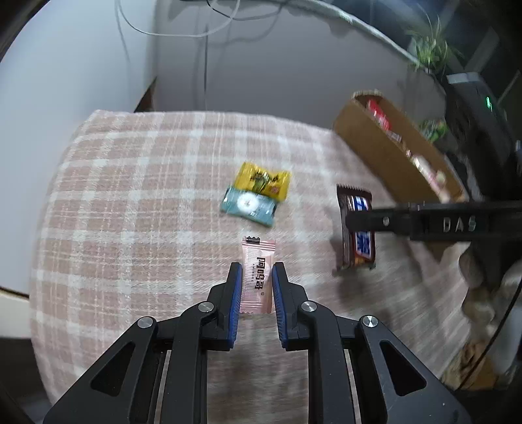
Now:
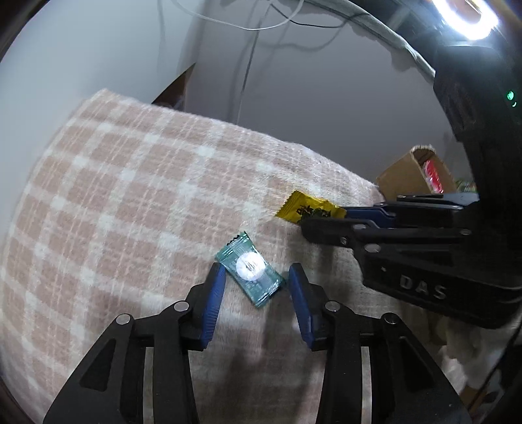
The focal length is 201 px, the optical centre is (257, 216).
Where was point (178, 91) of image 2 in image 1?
[147, 104]
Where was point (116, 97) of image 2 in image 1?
[111, 113]
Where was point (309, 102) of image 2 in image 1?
[266, 85]
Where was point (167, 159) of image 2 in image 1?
[170, 144]
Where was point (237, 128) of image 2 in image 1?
[214, 114]
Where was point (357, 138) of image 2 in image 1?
[317, 106]
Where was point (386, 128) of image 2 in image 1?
[341, 89]
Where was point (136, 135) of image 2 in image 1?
[140, 134]
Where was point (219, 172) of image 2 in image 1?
[210, 143]
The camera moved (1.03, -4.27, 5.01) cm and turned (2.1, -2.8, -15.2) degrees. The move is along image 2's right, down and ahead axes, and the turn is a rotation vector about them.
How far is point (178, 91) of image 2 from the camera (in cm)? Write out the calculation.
Same point in image 1: (147, 104)
Lens distortion: too large to triangulate
Depth ~ 49.7 cm
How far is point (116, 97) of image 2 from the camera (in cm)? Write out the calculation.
Same point in image 1: (111, 113)
Lens distortion: too large to triangulate
Depth ~ 14.2 cm
